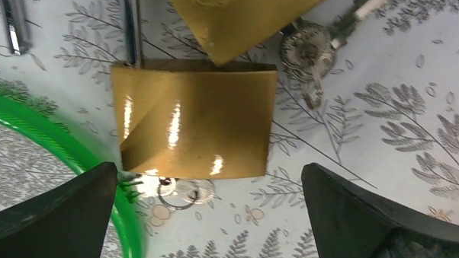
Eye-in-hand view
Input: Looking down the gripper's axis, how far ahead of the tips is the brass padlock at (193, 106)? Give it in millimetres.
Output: Still 9 millimetres.
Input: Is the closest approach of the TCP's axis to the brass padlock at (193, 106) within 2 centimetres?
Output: no
